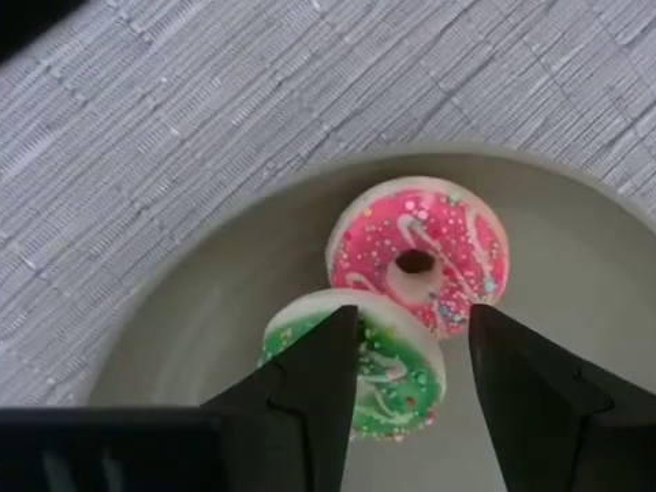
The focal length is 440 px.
Operator: How much should the hand move in the plane perpendicular to the gripper's axis to point right at the tiny red donut at column 414, row 257, in meters? Digits only. Positive means right and up.
Robot: 0.000, 0.013
Operator: How far to the left or right of where the gripper is pointing is the tiny green donut at column 381, row 376, in meters? Digits only. Count right as positive.
Robot: -0.009
Operator: In the image seen by the wrist camera, must the arm shift upward or downward to aim at the tiny green donut at column 381, row 376?
Robot: down
